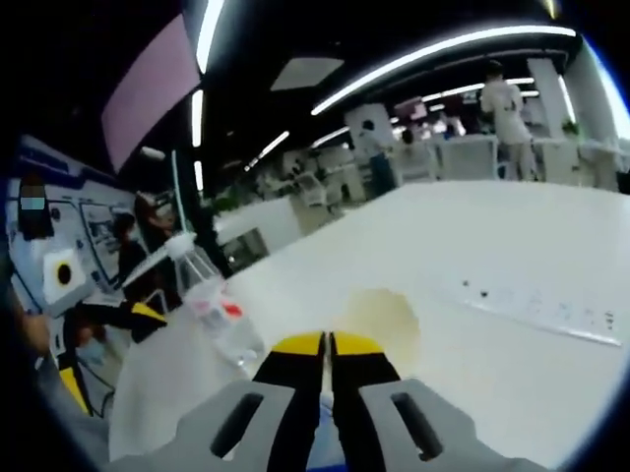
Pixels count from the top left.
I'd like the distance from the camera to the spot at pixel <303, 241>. About 23.9 inches
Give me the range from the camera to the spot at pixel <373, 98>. About 170.8 inches
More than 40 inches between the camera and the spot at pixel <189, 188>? No
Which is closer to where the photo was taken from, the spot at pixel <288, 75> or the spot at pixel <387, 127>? The spot at pixel <288, 75>
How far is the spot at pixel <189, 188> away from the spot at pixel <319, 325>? About 21.7 inches
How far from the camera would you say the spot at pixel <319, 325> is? About 10.3 inches
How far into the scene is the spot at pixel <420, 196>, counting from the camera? About 24.9 inches
